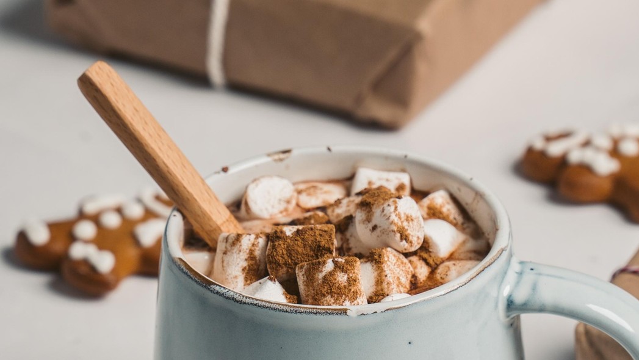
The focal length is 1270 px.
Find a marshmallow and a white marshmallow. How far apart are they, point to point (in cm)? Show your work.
Marshmallow: at (331, 282), depth ≈ 28.5 cm
White marshmallow: at (390, 225), depth ≈ 30.0 cm
Difference across the image ≈ 1.8 cm
Depth difference = 30.0 - 28.5 = 1.5 cm
Total distance = sqrt(difference across the image^2 + depth difference^2) = sqrt(1.8^2 + 1.5^2) = 2.3 cm
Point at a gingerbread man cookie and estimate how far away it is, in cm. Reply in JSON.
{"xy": [622, 169], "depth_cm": 49.2}
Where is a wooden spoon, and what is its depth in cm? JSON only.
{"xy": [157, 152], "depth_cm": 30.8}
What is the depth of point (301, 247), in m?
0.298
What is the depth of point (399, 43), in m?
0.523
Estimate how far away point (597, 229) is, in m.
0.481
